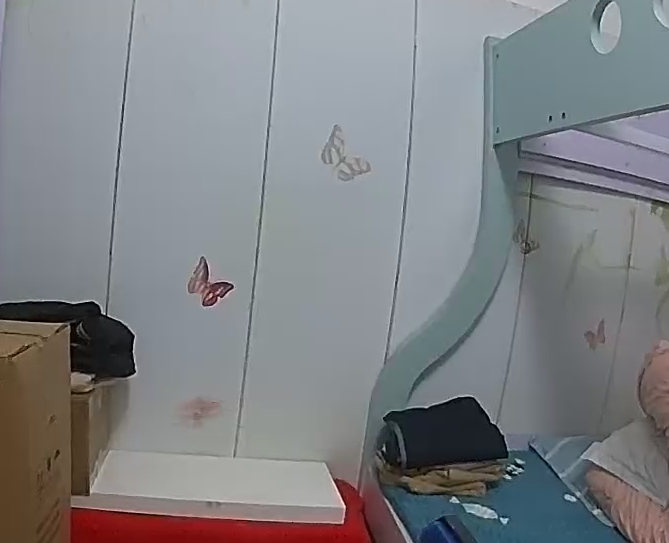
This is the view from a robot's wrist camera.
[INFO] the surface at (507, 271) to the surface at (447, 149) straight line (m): 0.4
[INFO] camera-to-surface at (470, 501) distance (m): 1.5
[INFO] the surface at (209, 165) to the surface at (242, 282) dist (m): 0.3
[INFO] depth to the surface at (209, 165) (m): 1.6
